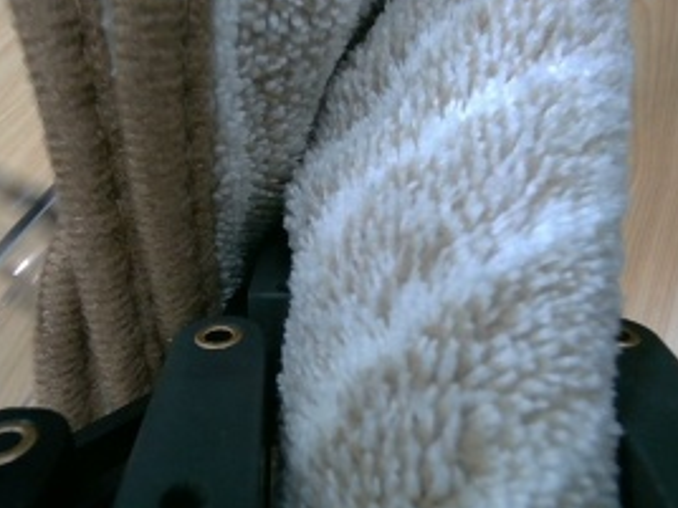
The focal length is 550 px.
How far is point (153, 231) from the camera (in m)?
0.09
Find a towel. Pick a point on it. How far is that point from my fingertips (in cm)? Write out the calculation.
Where the fingertips would meet: at (396, 297), depth ≈ 11.2 cm
Towel: at (456, 195), depth ≈ 6.9 cm
Forward = object depth - fingertip depth = 6.9 - 11.2 = -4.3 cm
Right of the fingertips ≈ 0.3 cm
Down from the fingertips ≈ -1.5 cm
Straight-line distance = √(forward² + right² + down²) = √((-4.3)² + 0.3² + (-1.5)²) = 4.6 cm
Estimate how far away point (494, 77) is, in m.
0.07
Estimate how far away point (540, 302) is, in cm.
6.1
